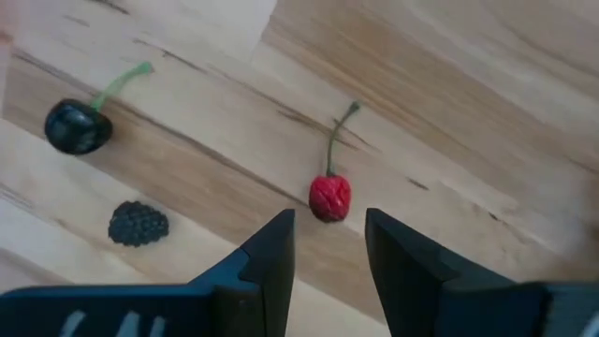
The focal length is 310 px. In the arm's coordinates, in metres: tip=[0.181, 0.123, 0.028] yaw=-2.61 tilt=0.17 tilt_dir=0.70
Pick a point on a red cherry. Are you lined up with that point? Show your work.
Red cherry: at (329, 197)
Where the gripper would land: (339, 187)
Error right in the image: about -0.003 m
Error up in the image: about -0.004 m
Image right, in the arm's axes = (cos(yaw), sin(yaw)) = (cos(-2.61), sin(-2.61)) = (-0.862, -0.507)
Image up, in the arm's axes = (-sin(yaw), cos(yaw)) = (0.507, -0.862)
Move = error right * image right + error up * image up = -0.003 * (-0.862, -0.507) + (-0.004) * (0.507, -0.862) = (0.001, 0.005) m
Goal = tip + move = (0.181, 0.123) + (0.001, 0.005) = (0.182, 0.128) m
Length of the move = sqrt(0.001^2 + 0.005^2) = 0.005 m
Lined up (within 0.02 m)? 0.005 < 0.02, so yes
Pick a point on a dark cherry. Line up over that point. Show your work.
Dark cherry: at (78, 126)
Where the gripper would land: (339, 187)
Error right in the image: about -0.115 m
Error up in the image: about 0.025 m
Image right, in the arm's axes = (cos(yaw), sin(yaw)) = (cos(-2.61), sin(-2.61)) = (-0.862, -0.507)
Image up, in the arm's axes = (-sin(yaw), cos(yaw)) = (0.507, -0.862)
Move = error right * image right + error up * image up = -0.115 * (-0.862, -0.507) + 0.025 * (0.507, -0.862) = (0.112, 0.037) m
Goal = tip + move = (0.181, 0.123) + (0.112, 0.037) = (0.293, 0.160) m
Length of the move = sqrt(0.112^2 + 0.037^2) = 0.118 m
Lined up to begin with (within 0.02 m)? 0.118 >= 0.02, so no
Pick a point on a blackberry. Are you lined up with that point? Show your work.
Blackberry: at (137, 223)
Where the gripper would land: (339, 187)
Error right in the image: about -0.098 m
Error up in the image: about -0.023 m
Image right, in the arm's axes = (cos(yaw), sin(yaw)) = (cos(-2.61), sin(-2.61)) = (-0.862, -0.507)
Image up, in the arm's axes = (-sin(yaw), cos(yaw)) = (0.507, -0.862)
Move = error right * image right + error up * image up = -0.098 * (-0.862, -0.507) + (-0.023) * (0.507, -0.862) = (0.073, 0.070) m
Goal = tip + move = (0.181, 0.123) + (0.073, 0.070) = (0.254, 0.193) m
Length of the move = sqrt(0.073^2 + 0.070^2) = 0.101 m
Lined up (within 0.02 m)? 0.101 >= 0.02, so no
